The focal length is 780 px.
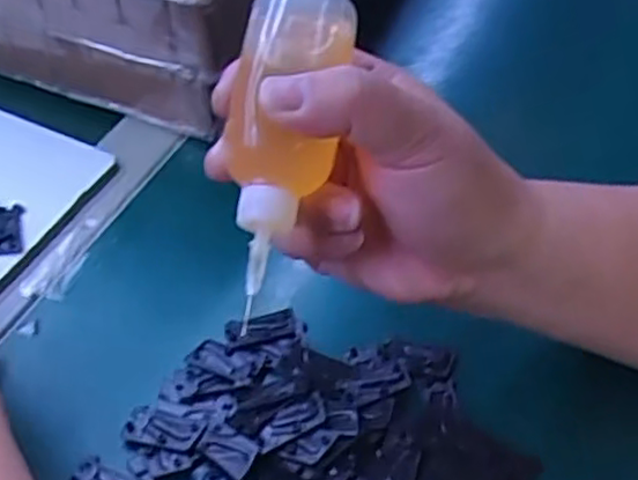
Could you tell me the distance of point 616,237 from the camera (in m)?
0.31

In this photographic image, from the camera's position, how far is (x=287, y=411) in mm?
339

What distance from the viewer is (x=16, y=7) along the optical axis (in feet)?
1.45

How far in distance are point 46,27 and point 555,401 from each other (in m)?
0.34

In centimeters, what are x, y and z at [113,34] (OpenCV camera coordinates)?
(-11.2, -11.2, 42.5)

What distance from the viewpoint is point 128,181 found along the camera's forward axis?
43.6 cm

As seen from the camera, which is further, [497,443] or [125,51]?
[125,51]

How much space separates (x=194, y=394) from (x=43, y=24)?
0.24 meters

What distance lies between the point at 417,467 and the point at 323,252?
0.10 m

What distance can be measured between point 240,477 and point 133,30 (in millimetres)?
239

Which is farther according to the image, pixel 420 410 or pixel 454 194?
pixel 420 410

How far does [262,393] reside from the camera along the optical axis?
13.64 inches

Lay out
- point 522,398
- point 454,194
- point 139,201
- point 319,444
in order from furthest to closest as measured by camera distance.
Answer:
1. point 139,201
2. point 522,398
3. point 319,444
4. point 454,194

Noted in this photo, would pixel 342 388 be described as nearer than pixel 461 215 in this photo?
No

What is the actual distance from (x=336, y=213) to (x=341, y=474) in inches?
4.54

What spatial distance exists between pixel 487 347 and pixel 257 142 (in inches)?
6.70

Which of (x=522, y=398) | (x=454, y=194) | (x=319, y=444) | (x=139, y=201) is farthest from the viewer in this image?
(x=139, y=201)

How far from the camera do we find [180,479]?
0.33 metres

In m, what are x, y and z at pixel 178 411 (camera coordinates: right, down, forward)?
(-0.063, 0.076, 0.347)

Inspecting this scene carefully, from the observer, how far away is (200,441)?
33.5 centimetres

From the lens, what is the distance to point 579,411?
356 millimetres

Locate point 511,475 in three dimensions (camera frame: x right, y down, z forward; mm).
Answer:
(82, 100, 332)

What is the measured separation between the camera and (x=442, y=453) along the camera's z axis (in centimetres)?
32.9
